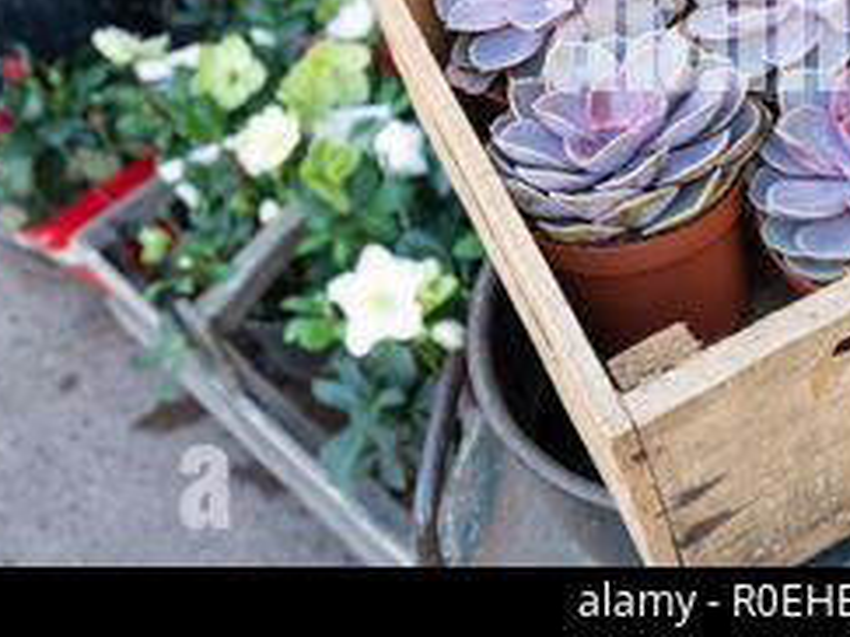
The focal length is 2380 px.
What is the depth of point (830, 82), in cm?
127.8
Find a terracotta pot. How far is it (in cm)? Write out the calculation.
Location: (659, 281)
Endpoints: (571, 302), (743, 260)
Size in the image = sqrt((743 - 571)^2 + (302 - 260)^2) = 177 px
True size ≈ 9.7 cm
Depth = focal length * true size / size in the image = 2380 * 9.7 / 177 = 130.4 cm
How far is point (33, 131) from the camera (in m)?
2.158
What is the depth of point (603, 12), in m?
1.329
